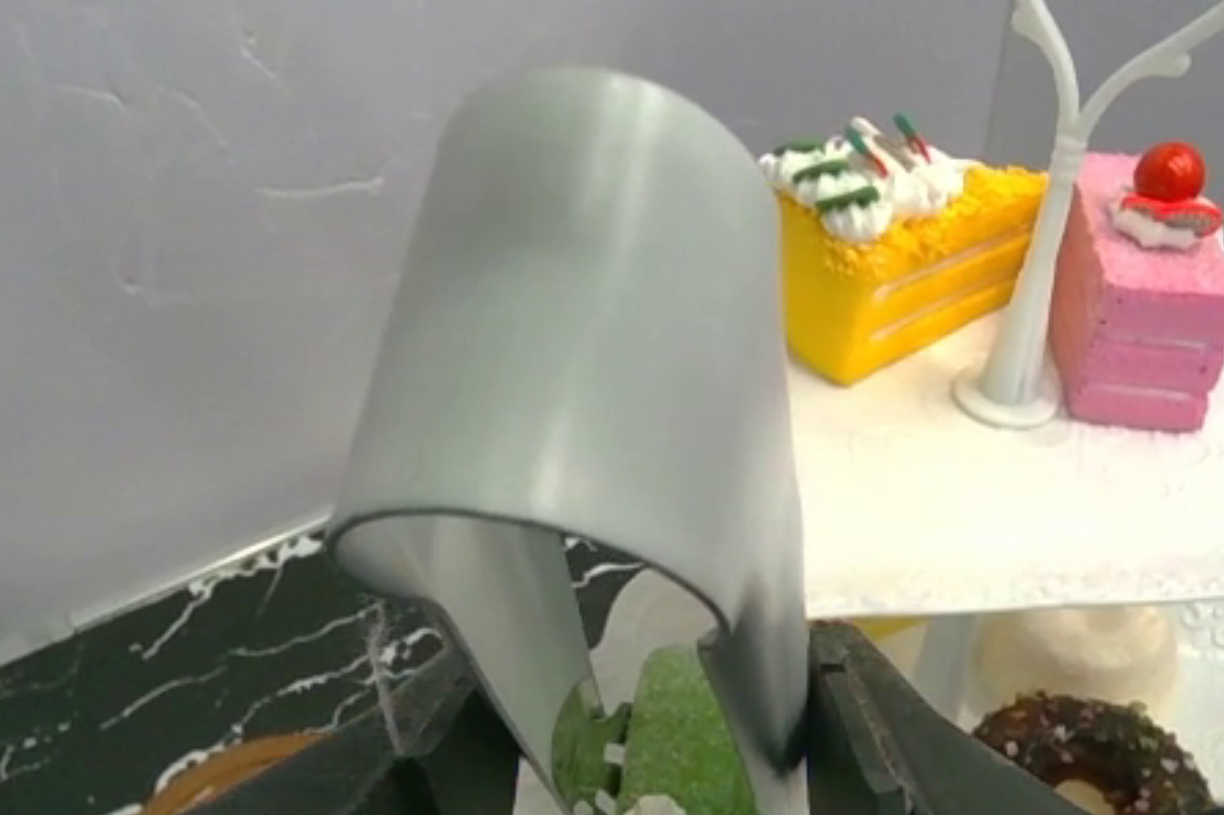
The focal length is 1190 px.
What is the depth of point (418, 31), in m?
0.538
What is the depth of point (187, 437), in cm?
57.4
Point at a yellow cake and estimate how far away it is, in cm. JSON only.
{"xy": [904, 218], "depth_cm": 24.7}
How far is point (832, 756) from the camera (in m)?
0.104
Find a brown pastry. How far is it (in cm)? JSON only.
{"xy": [1088, 747], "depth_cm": 30.2}
